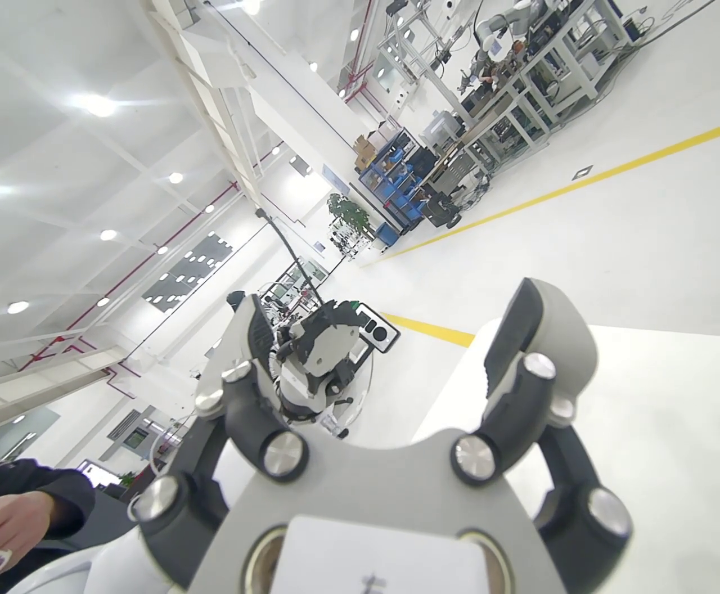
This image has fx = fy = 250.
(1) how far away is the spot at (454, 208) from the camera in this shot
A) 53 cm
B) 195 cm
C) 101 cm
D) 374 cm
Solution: D
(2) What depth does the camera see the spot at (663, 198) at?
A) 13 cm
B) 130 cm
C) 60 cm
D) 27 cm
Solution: B
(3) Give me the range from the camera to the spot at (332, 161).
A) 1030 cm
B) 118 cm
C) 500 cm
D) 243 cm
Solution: C
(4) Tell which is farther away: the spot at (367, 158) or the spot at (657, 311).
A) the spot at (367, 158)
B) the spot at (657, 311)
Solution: A
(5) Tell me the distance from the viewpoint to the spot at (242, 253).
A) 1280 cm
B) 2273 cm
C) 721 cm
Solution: C
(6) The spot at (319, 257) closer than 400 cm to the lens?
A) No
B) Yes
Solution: A
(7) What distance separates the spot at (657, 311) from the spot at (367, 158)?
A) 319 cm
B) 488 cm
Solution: B
